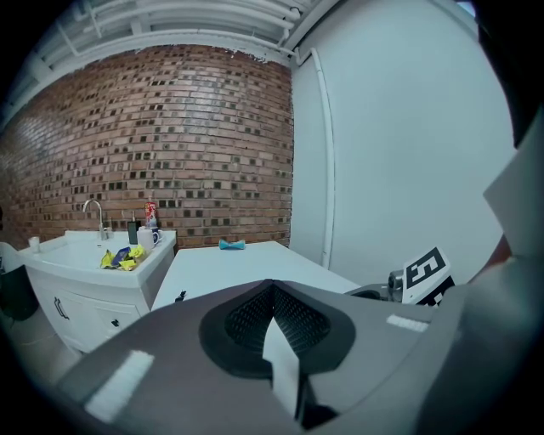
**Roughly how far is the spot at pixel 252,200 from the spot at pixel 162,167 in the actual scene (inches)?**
Approximately 24.5 in.

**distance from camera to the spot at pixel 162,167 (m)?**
Approximately 0.613 m.

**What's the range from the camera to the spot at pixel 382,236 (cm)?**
Approximately 43.6 cm.

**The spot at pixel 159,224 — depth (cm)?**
Approximately 64.2 cm.

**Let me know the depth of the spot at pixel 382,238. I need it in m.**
Approximately 0.435 m.

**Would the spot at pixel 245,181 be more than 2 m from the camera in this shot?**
No.

